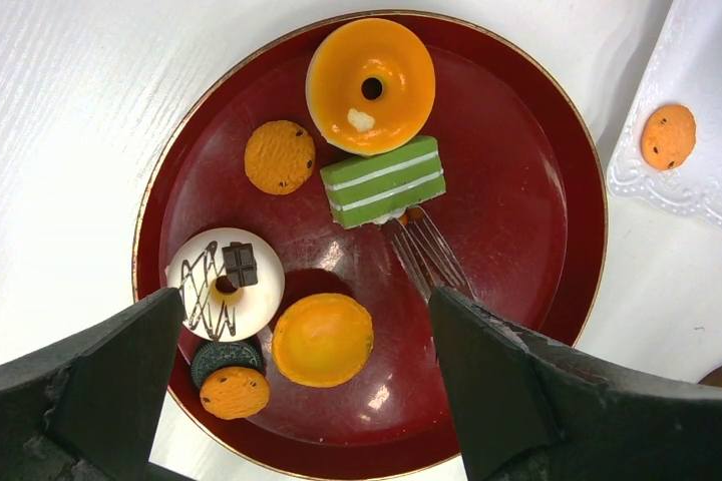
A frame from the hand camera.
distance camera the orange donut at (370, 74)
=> around 226mm
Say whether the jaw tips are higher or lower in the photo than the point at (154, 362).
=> higher
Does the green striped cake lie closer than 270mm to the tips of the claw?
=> yes
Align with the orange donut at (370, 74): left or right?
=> right
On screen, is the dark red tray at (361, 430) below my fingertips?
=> yes
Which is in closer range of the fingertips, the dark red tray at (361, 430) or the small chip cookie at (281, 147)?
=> the small chip cookie
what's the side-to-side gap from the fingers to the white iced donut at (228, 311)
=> left: 45mm
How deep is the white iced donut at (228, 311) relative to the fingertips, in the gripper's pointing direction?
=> around 46mm
